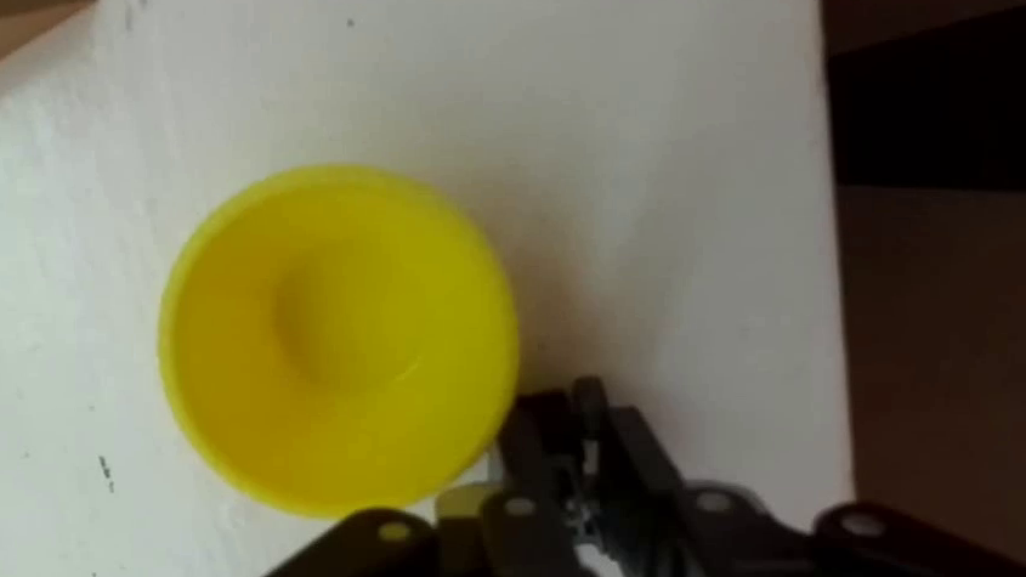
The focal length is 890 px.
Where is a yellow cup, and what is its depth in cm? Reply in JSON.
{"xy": [338, 327], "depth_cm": 16.9}
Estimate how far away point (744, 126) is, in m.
0.167
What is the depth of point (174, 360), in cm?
14.6
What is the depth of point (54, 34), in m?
0.166
